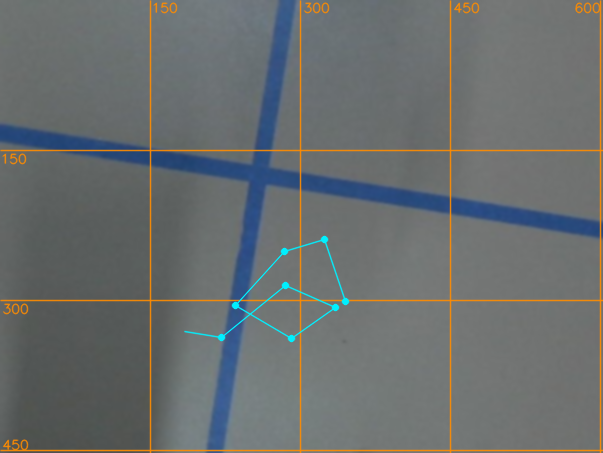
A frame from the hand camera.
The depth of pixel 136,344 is 0.314 m.
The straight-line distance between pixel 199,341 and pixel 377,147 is 0.157 m.
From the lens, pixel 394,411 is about 0.328 m away.
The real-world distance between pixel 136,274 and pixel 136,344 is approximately 0.041 m.
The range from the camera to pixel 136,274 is 0.314 m.
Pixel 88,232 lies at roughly 0.311 m from the camera.
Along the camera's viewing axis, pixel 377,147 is 0.327 m out.
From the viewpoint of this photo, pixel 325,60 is 0.324 m away.
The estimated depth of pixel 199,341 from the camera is 0.317 m.
